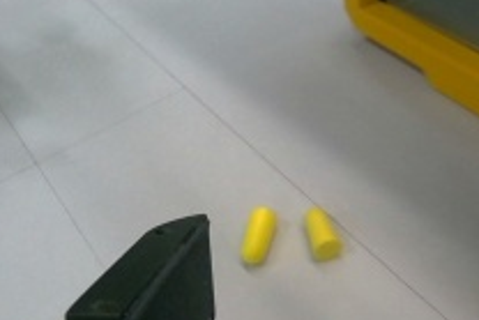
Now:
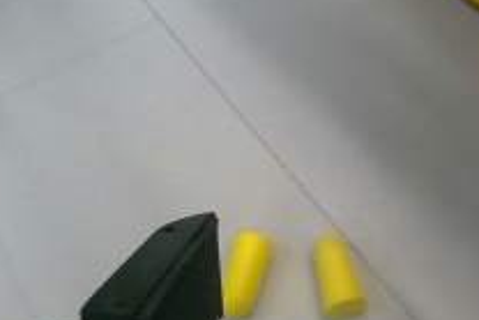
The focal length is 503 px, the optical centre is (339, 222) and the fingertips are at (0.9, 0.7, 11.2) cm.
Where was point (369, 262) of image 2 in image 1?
[343, 226]
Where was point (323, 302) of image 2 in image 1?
[312, 249]
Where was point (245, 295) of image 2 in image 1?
[259, 248]
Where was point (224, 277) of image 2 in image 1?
[239, 243]
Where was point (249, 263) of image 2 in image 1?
[261, 226]
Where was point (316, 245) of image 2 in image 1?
[305, 214]
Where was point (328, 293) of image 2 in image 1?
[315, 239]
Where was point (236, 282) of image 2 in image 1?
[252, 238]
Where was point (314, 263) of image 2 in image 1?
[303, 227]
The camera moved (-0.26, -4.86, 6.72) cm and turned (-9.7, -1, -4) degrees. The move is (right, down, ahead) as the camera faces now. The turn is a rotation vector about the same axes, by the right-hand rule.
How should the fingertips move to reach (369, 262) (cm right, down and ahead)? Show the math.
Match in image 1: (343, 226)
Lens distortion: small
Without the rotation = (343, 226) rotated by (9.7, 1, 4) degrees = (355, 141)
Shift in y = 141 - 262 = -121 px
Pixels from centre = 141 - 222 = -81 px
Depth = (focal length * move down - pixels from centre * move ahead) / shift = (503 * (-4.86) - (-81) * 6.72) / (-121) = (-2444.58 - (-544.32)) / (-121) = -1900.26 / (-121) = 15.7 cm
Right of the camera = (x - centre x) * depth / focal length = (369 - 339) * 15.7 / 503 = 0.9 cm
Down from the camera = (y - centre y) * depth / focal length = (262 - 222) * 15.7 / 503 = 1.2 cm
Offset = (right, down, depth) - fingertips = (0.9, 1.2, 15.7) - (0.9, 0.7, 11.2) = (0.0, 0.5, 4.5) cm
Would the fingertips close on that exact spot? no
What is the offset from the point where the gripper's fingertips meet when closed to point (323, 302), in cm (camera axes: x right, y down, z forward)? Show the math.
Match in image 1: (312, 249)
Lens distortion: small
Without the rotation = (312, 249) rotated by (9.7, 1, 4) degrees = (322, 162)
Shift in y = 162 - 302 = -140 px
Pixels from centre = 162 - 222 = -60 px
Depth = (focal length * move down - pixels from centre * move ahead) / shift = (503 * (-4.86) - (-60) * 6.72) / (-140) = (-2444.58 - (-403.2)) / (-140) = -2041.38 / (-140) = 14.6 cm
Right of the camera = (x - centre x) * depth / focal length = (323 - 339) * 14.6 / 503 = -0.5 cm
Down from the camera = (y - centre y) * depth / focal length = (302 - 222) * 14.6 / 503 = 2.3 cm
Offset = (right, down, depth) - fingertips = (-0.5, 2.3, 14.6) - (0.9, 0.7, 11.2) = (-1.4, 1.6, 3.4) cm
Would the fingertips close on that exact spot? no
